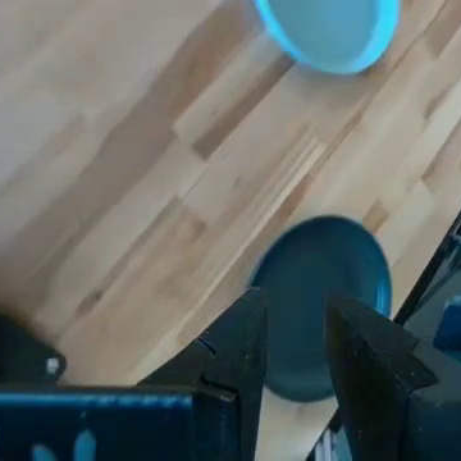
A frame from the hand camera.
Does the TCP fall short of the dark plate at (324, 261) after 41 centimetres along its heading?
Nope
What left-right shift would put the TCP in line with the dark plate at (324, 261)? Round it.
Something like 6 centimetres right.
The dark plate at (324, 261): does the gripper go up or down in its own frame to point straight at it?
You'd move down.
